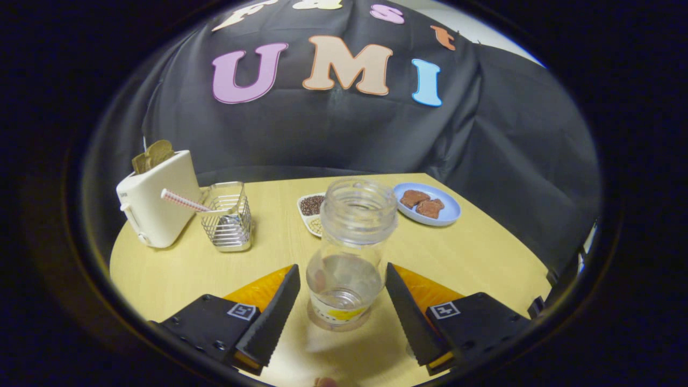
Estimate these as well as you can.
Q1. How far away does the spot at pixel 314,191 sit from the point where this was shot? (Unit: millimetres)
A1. 452

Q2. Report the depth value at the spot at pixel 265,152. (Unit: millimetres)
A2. 579

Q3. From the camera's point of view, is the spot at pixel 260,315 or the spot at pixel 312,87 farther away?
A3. spot at pixel 312,87

